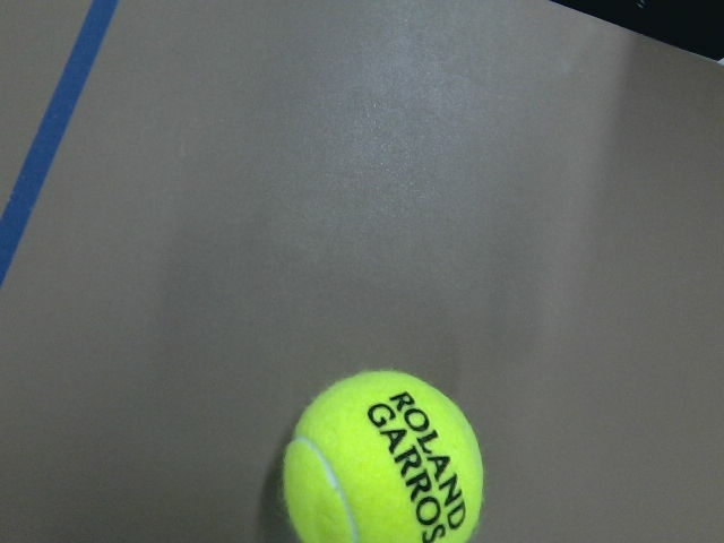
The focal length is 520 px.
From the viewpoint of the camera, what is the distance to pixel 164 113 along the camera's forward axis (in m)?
0.21

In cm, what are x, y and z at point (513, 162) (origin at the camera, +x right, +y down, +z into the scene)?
(6.8, -4.9, 23.6)

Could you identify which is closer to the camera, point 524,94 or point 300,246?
point 300,246

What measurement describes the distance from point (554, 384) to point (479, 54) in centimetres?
15.2

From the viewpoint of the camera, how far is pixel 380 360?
21.6 cm

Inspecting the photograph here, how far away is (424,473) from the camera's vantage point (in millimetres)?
152

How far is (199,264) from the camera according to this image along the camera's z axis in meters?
0.21

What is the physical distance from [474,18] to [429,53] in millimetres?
29

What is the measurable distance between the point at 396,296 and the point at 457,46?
0.12 meters

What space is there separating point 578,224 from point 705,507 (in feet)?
0.45

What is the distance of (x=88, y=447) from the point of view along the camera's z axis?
0.20m

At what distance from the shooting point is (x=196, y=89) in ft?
0.71

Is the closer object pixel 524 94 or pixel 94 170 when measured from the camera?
pixel 94 170

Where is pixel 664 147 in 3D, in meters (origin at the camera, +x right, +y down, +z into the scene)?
(0.145, -0.058, 0.249)

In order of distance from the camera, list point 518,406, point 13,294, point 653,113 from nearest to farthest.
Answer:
point 13,294, point 518,406, point 653,113

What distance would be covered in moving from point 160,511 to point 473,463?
12.0cm

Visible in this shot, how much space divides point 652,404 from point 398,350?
11.8cm

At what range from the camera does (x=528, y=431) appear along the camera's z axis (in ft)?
0.72

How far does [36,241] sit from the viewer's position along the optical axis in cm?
20.1

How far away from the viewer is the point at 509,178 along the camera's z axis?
0.23 meters

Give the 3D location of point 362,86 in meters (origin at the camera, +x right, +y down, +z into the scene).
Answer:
(0.000, -0.080, 0.229)

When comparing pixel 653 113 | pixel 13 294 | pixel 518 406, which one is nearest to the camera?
pixel 13 294

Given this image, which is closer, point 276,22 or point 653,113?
point 276,22
